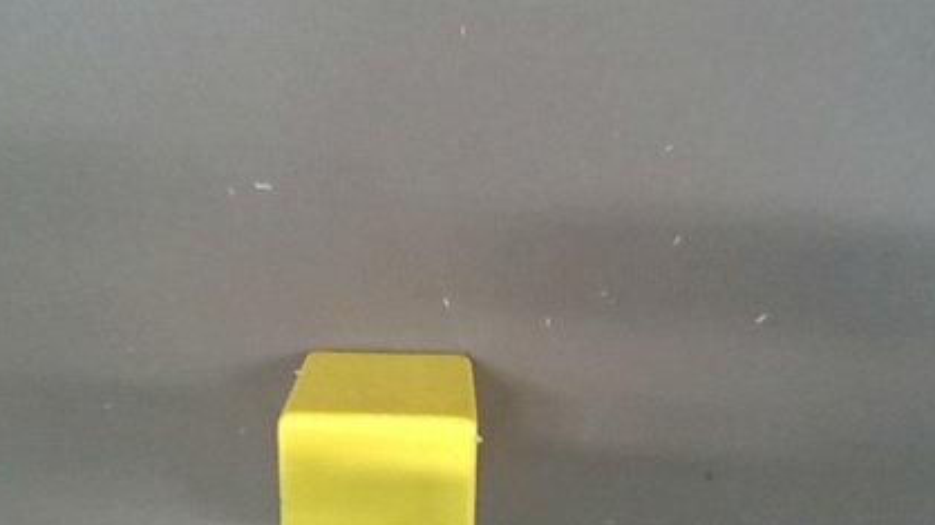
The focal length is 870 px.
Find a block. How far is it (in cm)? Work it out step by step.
Pixel: (376, 474)
Edge pixels: (278, 472), (477, 472)
Span in pixels = 477 − 278 = 199 px
Actual span ≈ 5.0 cm
Distance = focal length × actual span ÷ span in pixels = 870 × 5.0 ÷ 199 = 21.9 cm
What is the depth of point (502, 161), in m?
0.247
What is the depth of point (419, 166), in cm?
24.8
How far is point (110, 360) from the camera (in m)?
0.264
